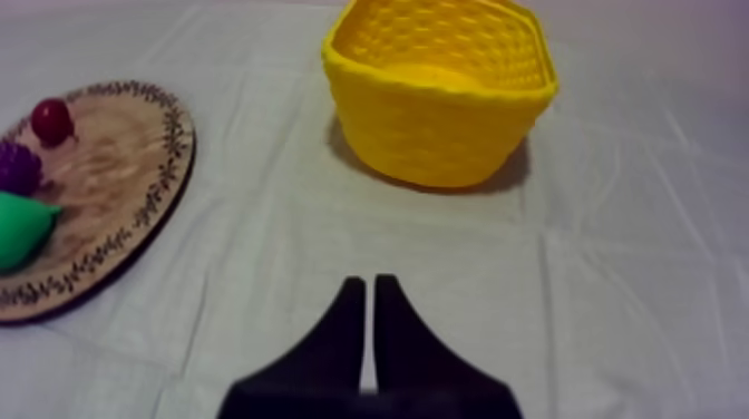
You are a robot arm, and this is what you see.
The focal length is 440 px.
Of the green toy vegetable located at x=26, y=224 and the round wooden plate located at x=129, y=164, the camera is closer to the green toy vegetable.
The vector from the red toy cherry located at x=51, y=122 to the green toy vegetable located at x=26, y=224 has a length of 0.143 m.
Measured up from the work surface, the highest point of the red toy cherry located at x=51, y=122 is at 0.041 m.
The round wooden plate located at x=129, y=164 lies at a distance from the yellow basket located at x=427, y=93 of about 0.275 m.
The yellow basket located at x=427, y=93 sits 0.273 m from the camera.
